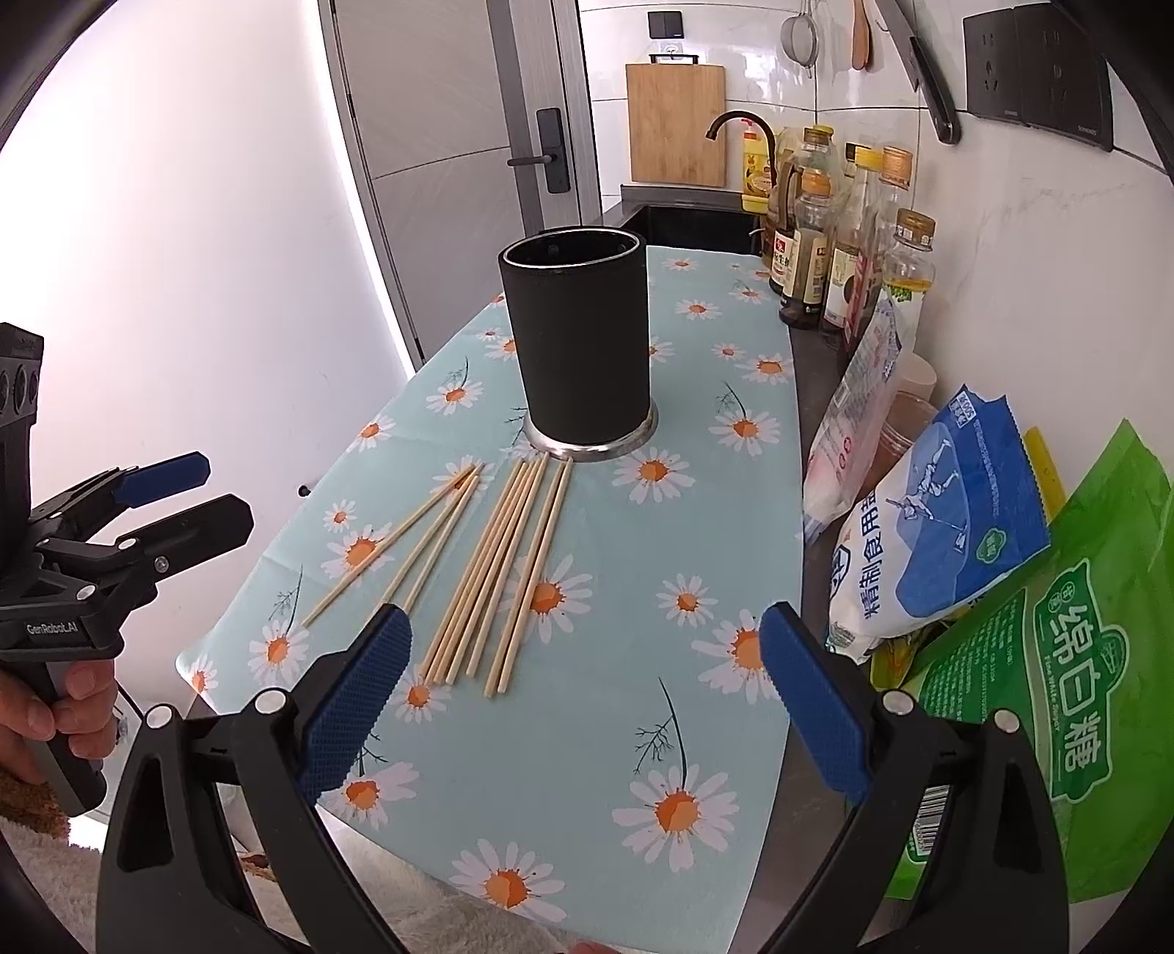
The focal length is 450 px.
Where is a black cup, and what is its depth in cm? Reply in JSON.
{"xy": [577, 286], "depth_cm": 27.0}
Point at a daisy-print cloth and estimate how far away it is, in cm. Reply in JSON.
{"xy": [605, 800], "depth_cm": 19.6}
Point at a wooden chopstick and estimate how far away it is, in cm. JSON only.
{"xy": [434, 498], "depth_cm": 35.5}
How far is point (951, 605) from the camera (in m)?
0.142
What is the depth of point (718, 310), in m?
0.541
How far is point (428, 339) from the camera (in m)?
1.757
